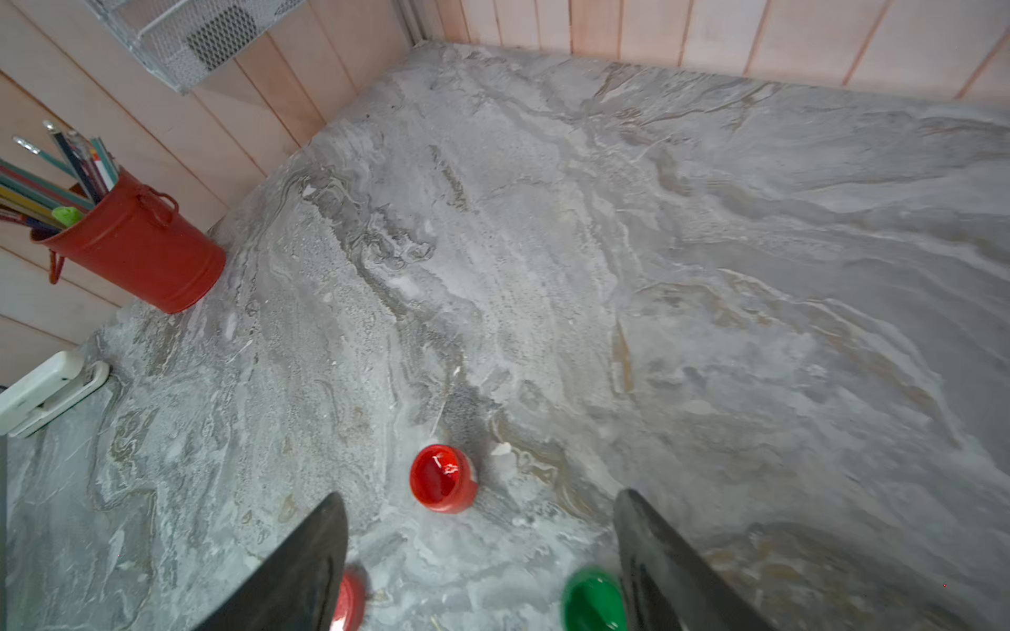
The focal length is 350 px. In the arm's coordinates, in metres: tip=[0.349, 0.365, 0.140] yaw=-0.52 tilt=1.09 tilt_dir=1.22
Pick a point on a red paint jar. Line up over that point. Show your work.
Red paint jar: pixel (443, 474)
Spot straight below the gripper: (552, 541)
Error right in the image ≈ -0.061 m
Error up in the image ≈ 0.032 m
Image right, in the arm's axes = (cos(yaw), sin(yaw)) = (cos(-0.52), sin(-0.52)) = (0.868, -0.497)
Image up, in the arm's axes = (-sin(yaw), cos(yaw)) = (0.497, 0.868)
Move = error right × image right + error up × image up = -0.061 × (0.868, -0.497) + 0.032 × (0.497, 0.868) = (-0.037, 0.058) m
New position = tip + move = (0.349, 0.365) + (-0.037, 0.058) = (0.312, 0.423) m
Length of the move = √((-0.037)² + 0.058²) = 0.069 m
Lined up already (within 0.02 m)? 0.069 ≥ 0.02, so no
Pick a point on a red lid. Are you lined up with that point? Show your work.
Red lid: pixel (349, 608)
Spot straight below the gripper: (552, 541)
Error right in the image ≈ -0.118 m
Error up in the image ≈ -0.031 m
Image right, in the arm's axes = (cos(yaw), sin(yaw)) = (cos(-0.52), sin(-0.52)) = (0.868, -0.497)
Image up, in the arm's axes = (-sin(yaw), cos(yaw)) = (0.497, 0.868)
Move = error right × image right + error up × image up = -0.118 × (0.868, -0.497) + (-0.031) × (0.497, 0.868) = (-0.118, 0.032) m
New position = tip + move = (0.349, 0.365) + (-0.118, 0.032) = (0.231, 0.397) m
Length of the move = √((-0.118)² + 0.032²) = 0.122 m
Lined up (within 0.02 m)? 0.122 ≥ 0.02, so no
